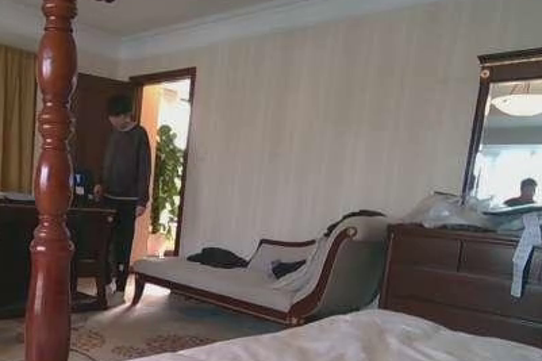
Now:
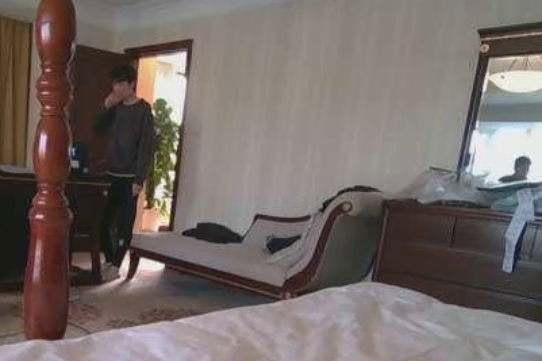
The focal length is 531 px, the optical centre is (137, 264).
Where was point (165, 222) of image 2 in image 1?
[170, 247]
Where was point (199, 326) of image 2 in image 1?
[201, 358]
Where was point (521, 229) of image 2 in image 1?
[528, 253]
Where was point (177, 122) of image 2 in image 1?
[181, 148]
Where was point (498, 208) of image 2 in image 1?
[504, 232]
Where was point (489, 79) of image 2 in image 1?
[492, 103]
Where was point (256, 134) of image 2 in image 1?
[259, 159]
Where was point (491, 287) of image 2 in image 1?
[500, 312]
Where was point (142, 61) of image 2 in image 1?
[146, 88]
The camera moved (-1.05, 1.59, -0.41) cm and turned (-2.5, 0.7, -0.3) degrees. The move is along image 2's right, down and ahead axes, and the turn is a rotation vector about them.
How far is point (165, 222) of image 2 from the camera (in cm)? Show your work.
Same point in image 1: (170, 247)
Lens distortion: small
With the camera's turn undone = (170, 247) rotated by (2.5, -0.7, 0.3) degrees = (164, 224)
Parallax in y = 224 - 222 = 2 px, too small to triangulate
Estimated depth ≈ 551.8 cm
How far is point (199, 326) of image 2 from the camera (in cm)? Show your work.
Same point in image 1: (201, 358)
Lens distortion: small
With the camera's turn undone = (201, 358) rotated by (2.5, -0.7, 0.3) degrees = (194, 334)
Parallax in y = 334 - 326 = 8 px, too small to triangulate
Estimated depth ≈ 109.3 cm
